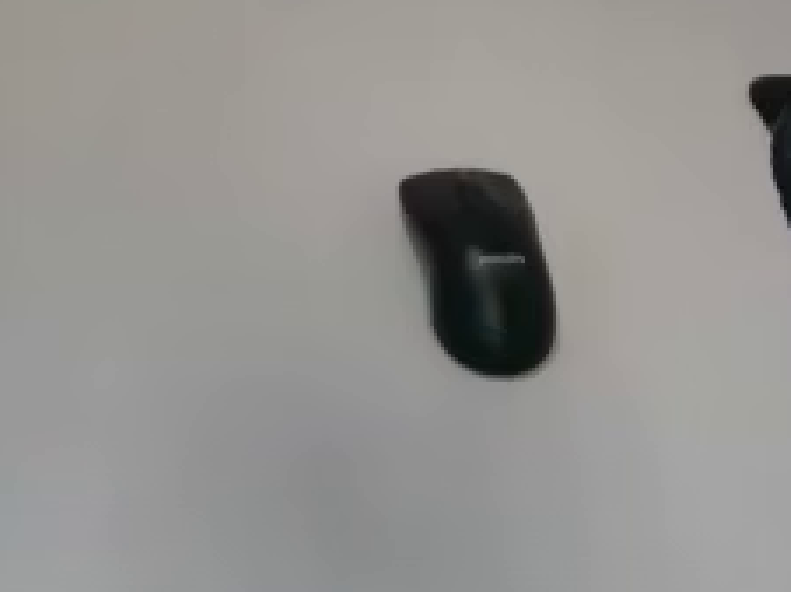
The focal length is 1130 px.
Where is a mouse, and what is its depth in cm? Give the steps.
Pixel: (467, 204)
Edge pixels: (457, 171), (511, 377)
Span in pixels = √((511 - 457)² + (377 - 171)²) = 213 px
Physical span ≈ 10.0 cm
Depth = focal length · physical span / span in pixels = 1130 · 10.0 / 213 = 53.1 cm
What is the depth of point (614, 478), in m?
0.454
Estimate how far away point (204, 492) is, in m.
0.439
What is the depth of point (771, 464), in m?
0.463
